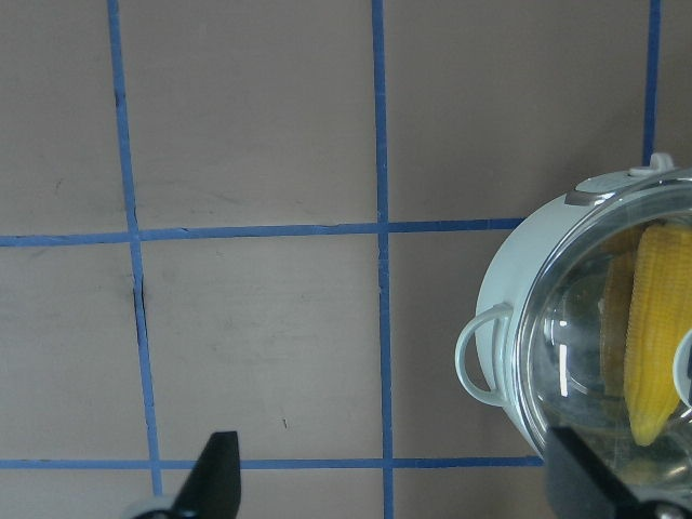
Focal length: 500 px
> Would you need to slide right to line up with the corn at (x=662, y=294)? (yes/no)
yes
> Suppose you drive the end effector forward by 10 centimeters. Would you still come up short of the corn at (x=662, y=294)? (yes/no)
yes
